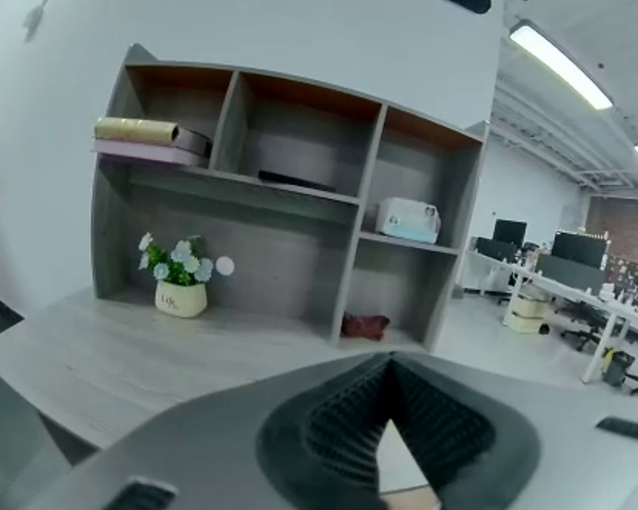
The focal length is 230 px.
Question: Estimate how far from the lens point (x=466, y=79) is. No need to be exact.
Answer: 46 cm

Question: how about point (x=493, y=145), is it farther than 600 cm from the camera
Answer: No

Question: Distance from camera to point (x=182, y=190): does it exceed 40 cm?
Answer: Yes

